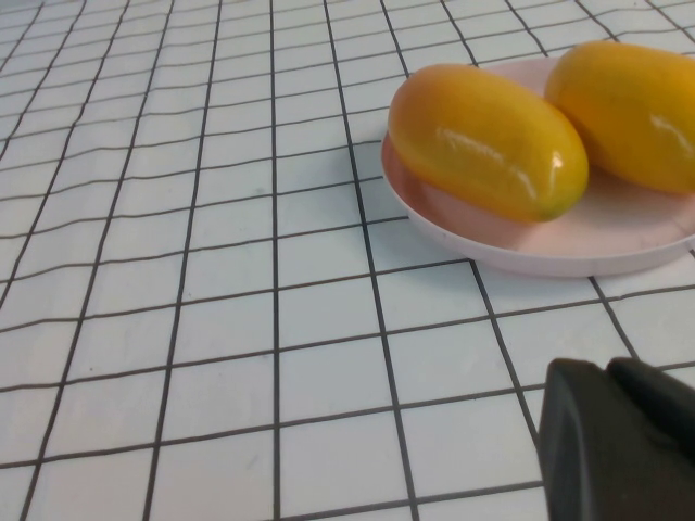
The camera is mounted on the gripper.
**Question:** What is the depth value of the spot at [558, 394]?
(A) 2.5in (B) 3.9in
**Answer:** B

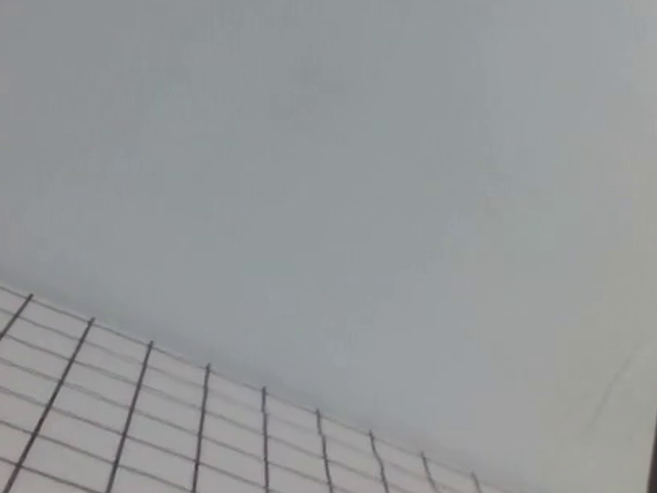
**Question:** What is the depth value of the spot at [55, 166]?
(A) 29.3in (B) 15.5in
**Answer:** A

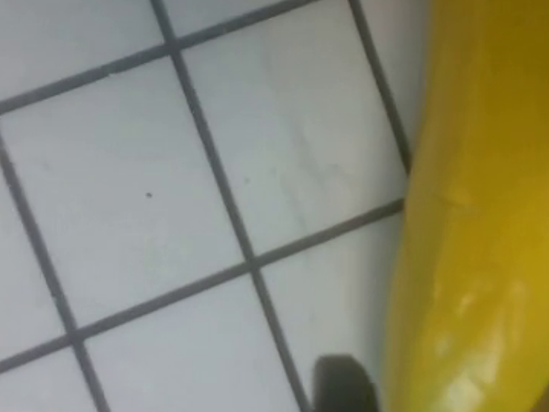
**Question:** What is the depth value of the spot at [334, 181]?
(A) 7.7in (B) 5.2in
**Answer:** A

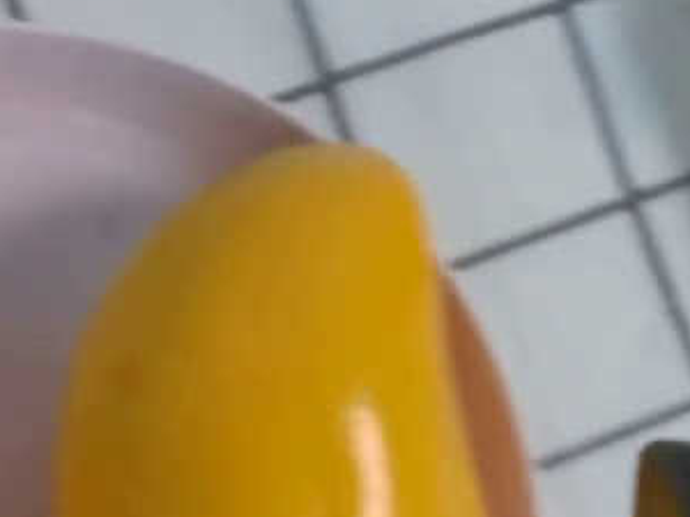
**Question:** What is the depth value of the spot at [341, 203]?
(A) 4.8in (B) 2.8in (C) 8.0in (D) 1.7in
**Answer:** C

